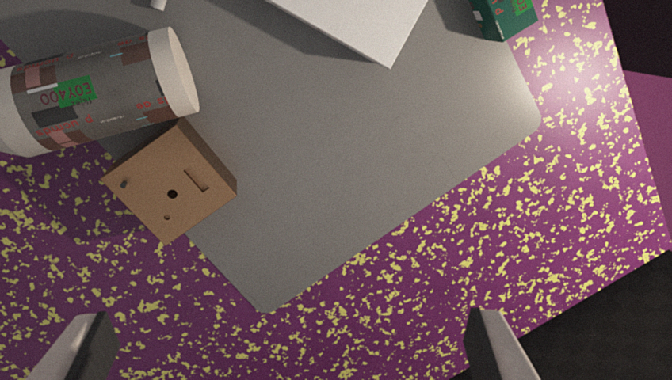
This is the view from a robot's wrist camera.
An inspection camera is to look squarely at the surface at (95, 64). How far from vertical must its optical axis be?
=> 40°.
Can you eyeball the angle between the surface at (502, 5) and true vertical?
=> 90°.
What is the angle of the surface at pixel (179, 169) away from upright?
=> 89°.
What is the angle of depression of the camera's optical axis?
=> 67°.
